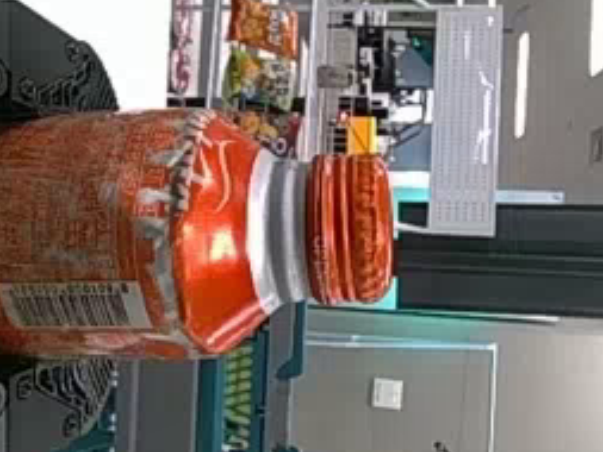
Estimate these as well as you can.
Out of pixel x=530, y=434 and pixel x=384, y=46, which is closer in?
pixel x=530, y=434
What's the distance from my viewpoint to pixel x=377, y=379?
2.25 metres
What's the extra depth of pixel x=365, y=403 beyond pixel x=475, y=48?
0.71 metres
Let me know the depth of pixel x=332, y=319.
2.31 metres
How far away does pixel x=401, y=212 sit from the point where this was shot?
1.62 metres
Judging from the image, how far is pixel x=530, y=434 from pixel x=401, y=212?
1.23 metres
